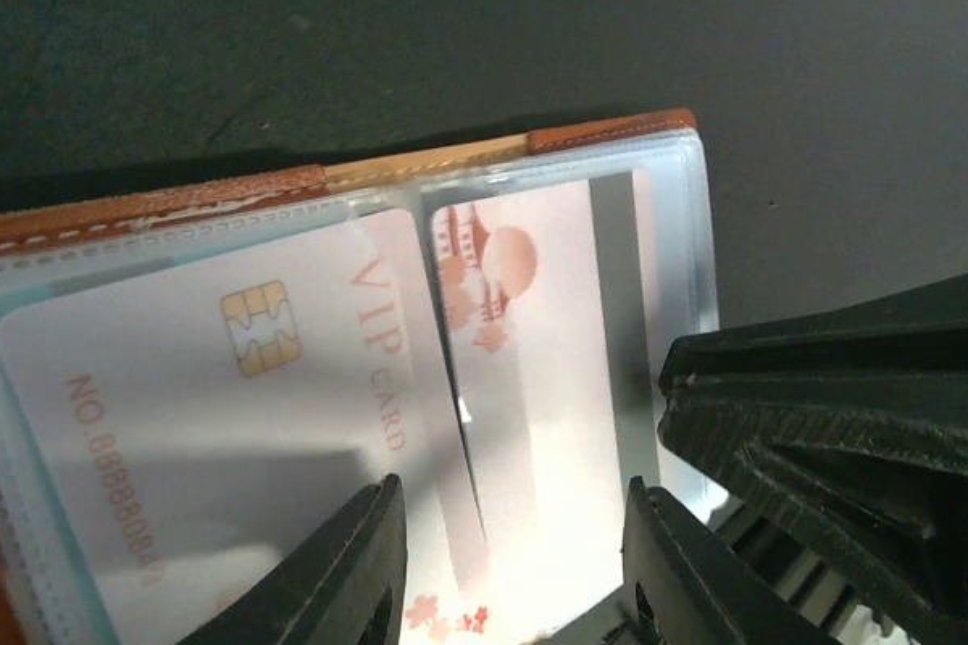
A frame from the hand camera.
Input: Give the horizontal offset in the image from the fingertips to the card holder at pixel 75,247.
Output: From here, 52 millimeters left.
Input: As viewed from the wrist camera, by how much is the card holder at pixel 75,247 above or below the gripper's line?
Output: Shift 45 millimeters up to line up.
